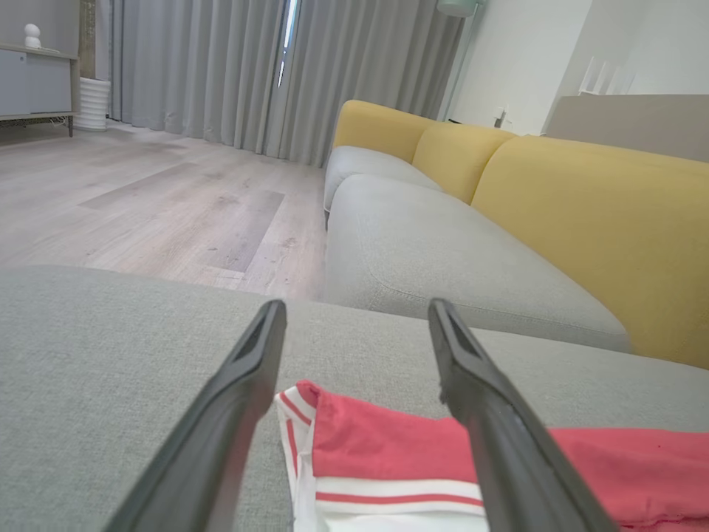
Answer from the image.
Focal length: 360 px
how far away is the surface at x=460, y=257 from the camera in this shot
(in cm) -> 73.0 cm
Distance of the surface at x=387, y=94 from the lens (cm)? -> 339.8 cm
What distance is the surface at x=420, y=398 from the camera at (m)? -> 0.285 m
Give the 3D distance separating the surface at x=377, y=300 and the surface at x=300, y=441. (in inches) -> 15.6 in
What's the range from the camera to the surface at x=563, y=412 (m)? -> 0.307 m
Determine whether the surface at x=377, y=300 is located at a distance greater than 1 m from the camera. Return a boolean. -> false
